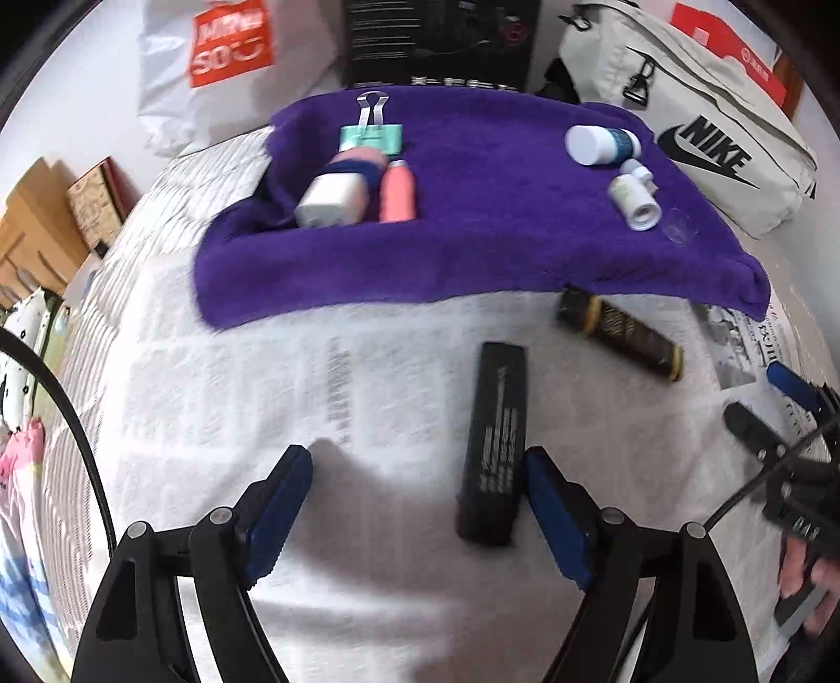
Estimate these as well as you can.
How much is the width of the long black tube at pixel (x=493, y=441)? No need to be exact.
~2 centimetres

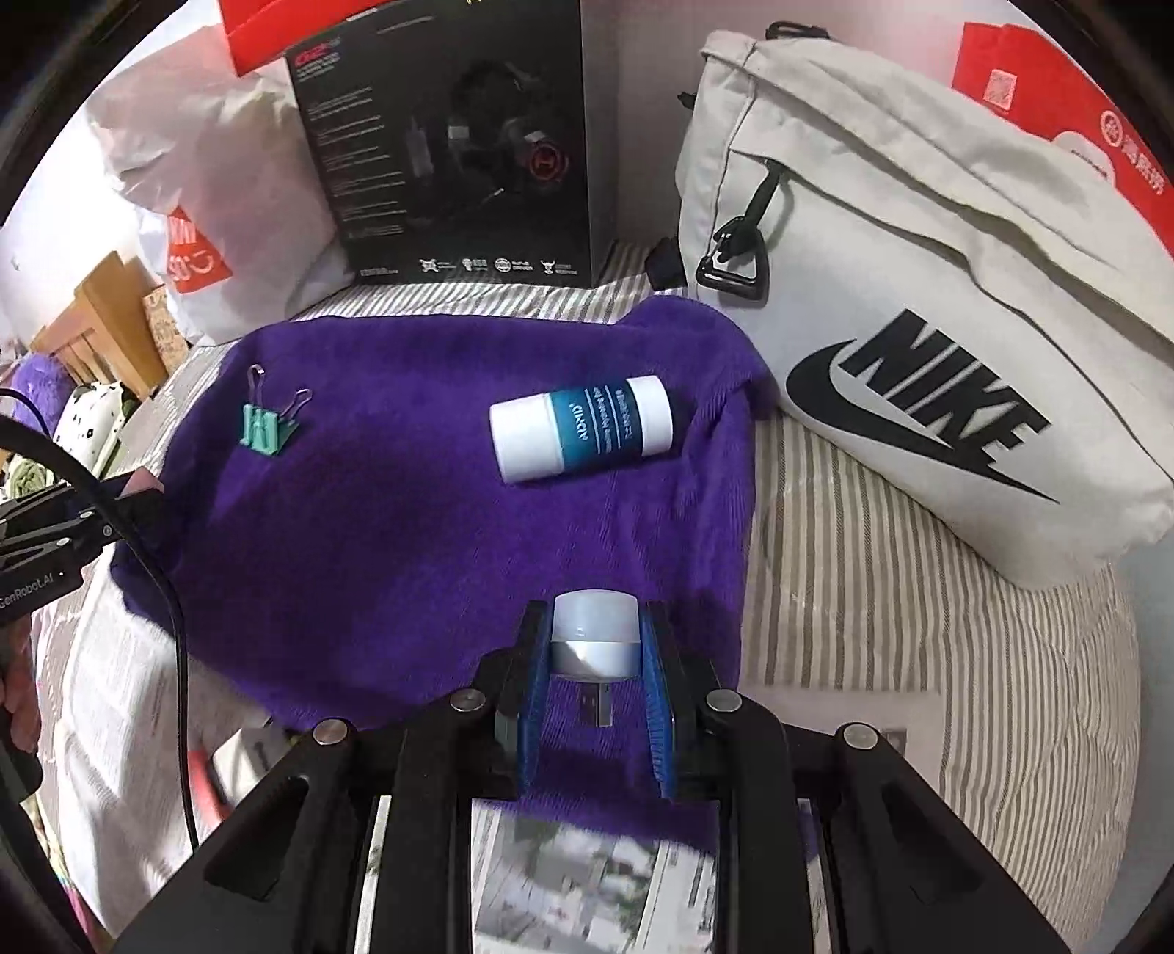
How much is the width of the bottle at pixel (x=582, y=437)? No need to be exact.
~4 centimetres

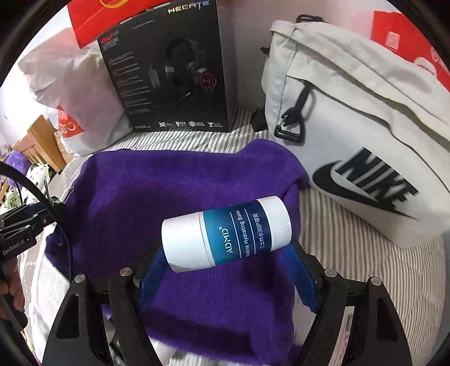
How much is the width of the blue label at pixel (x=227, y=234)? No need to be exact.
~3 centimetres

